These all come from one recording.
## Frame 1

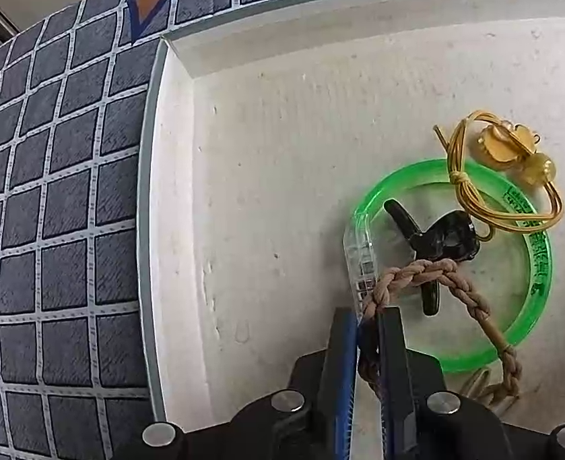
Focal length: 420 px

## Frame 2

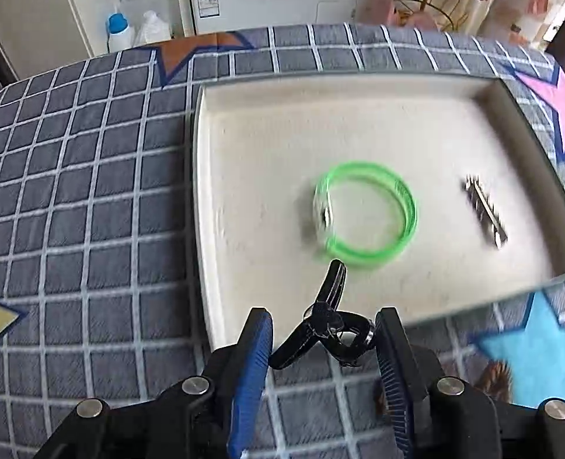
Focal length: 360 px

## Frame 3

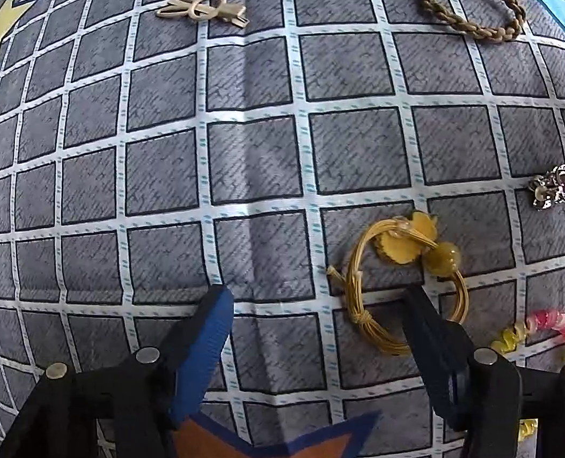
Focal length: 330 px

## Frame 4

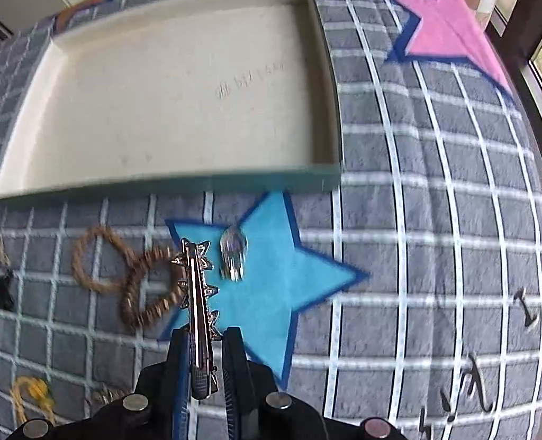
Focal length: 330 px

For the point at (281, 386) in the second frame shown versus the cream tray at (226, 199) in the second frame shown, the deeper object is the cream tray at (226, 199) in the second frame shown.
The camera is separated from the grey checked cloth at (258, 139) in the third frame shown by 0.133 m.
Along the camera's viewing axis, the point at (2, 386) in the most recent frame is 0.195 m out.
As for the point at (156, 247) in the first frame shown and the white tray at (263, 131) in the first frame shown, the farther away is the white tray at (263, 131) in the first frame shown.
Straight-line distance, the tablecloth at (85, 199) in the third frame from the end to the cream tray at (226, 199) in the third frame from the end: 0.126 m.
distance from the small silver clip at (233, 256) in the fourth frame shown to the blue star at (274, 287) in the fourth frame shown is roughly 0.034 m
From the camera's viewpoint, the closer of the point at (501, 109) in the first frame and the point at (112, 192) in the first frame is the point at (501, 109) in the first frame.
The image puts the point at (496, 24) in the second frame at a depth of 0.691 m.
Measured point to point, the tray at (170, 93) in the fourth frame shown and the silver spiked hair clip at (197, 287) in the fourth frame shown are 0.194 m apart.
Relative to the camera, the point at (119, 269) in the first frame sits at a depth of 0.193 m.
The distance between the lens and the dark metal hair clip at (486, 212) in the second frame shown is 0.261 m.
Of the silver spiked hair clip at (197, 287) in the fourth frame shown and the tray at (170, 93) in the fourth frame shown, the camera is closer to the silver spiked hair clip.
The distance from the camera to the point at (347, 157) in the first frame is 0.173 m.
